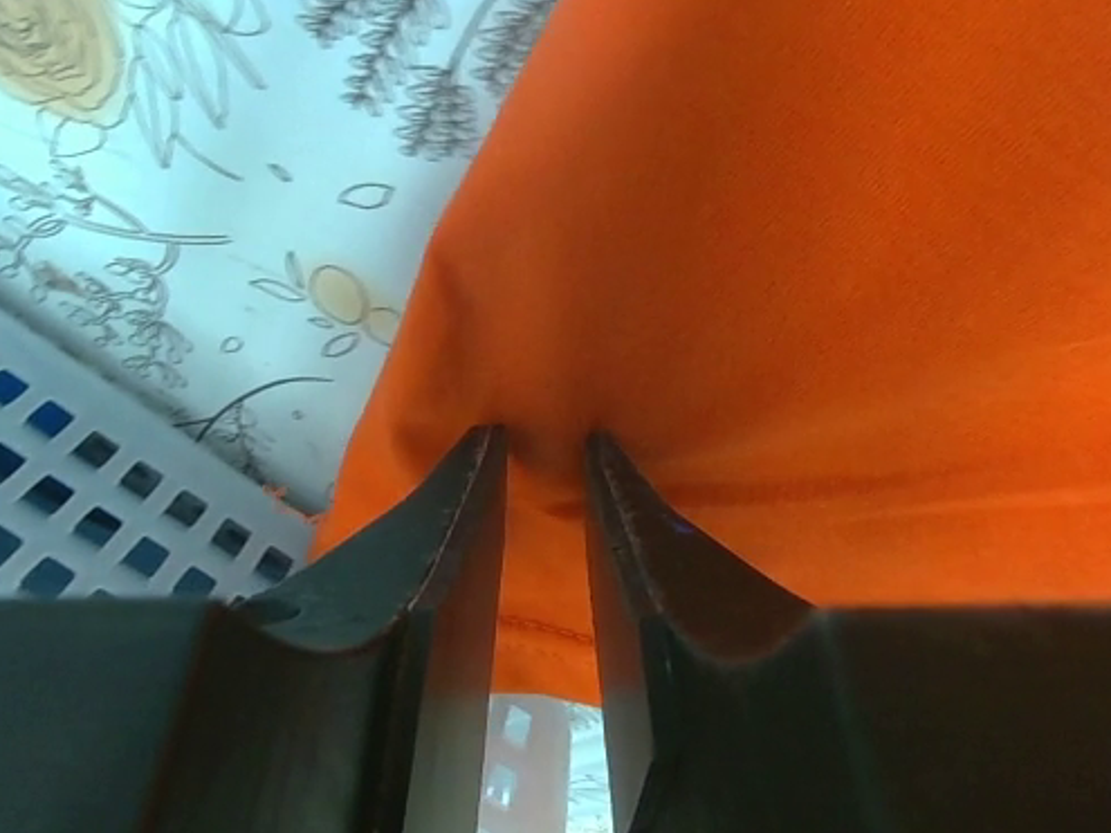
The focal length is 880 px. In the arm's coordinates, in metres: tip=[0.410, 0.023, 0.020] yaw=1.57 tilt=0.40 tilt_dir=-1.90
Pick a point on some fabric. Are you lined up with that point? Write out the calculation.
Fabric: pixel (869, 200)
Where the gripper would land: (549, 435)
Gap right in the image ≈ 0.040 m
Gap up in the image ≈ 0.055 m
Image right, in the arm's axes = (cos(yaw), sin(yaw)) = (cos(1.57), sin(1.57)) = (0.001, 1.000)
Image up, in the arm's axes = (-sin(yaw), cos(yaw)) = (-1.000, 0.001)
Move = gap right × image right + gap up × image up = 0.040 × (0.001, 1.000) + 0.055 × (-1.000, 0.001) = (-0.055, 0.040) m
New position = tip + move = (0.410, 0.023) + (-0.055, 0.040) = (0.355, 0.063) m
Distance to move = √((-0.055)² + 0.040²) = 0.068 m
Lined up (within 0.02 m)? 0.068 ≥ 0.02, so no
